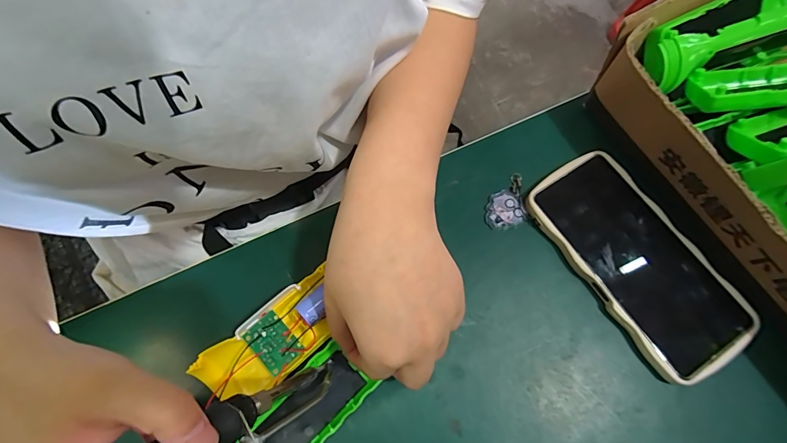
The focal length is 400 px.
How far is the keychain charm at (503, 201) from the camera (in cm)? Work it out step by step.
Edge pixels: (514, 173), (514, 226)
True span across the line of sight: about 4.3 cm
Span in the image = 226 - 173 = 53 px
Distance from the camera = focal length * true span / span in the image = 400 * 4.3 / 53 = 32.5 cm
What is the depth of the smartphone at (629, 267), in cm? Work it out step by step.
Edge pixels: (555, 169), (726, 364)
True span across the line of sight: about 19.2 cm
Span in the image = sqrt((726 - 555)^2 + (364 - 169)^2) = 259 px
Distance from the camera = focal length * true span / span in the image = 400 * 19.2 / 259 = 29.7 cm
